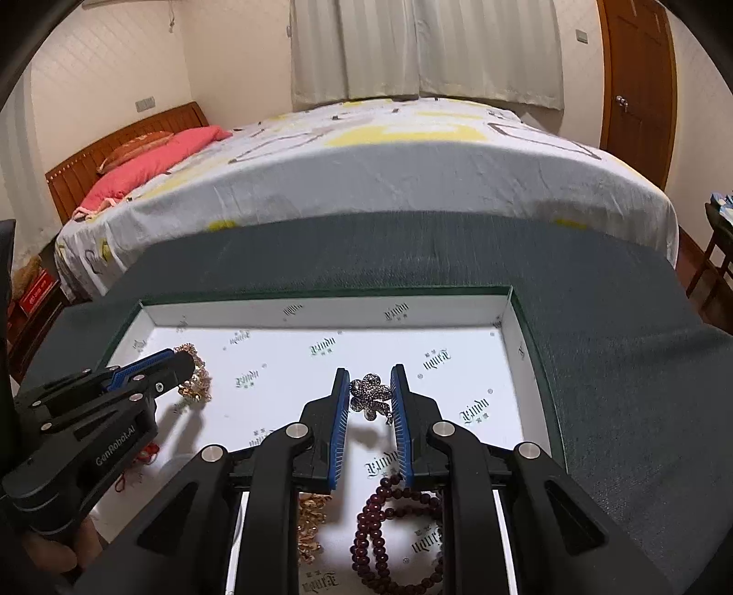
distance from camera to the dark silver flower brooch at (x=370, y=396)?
11.9cm, roughly.
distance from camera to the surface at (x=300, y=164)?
36.8cm, roughly.
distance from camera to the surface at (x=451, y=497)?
5.2cm, roughly.
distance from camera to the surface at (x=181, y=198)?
43.6cm, roughly.
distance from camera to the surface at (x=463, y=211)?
35.2cm, roughly.
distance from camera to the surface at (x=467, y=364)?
16.6cm, roughly.
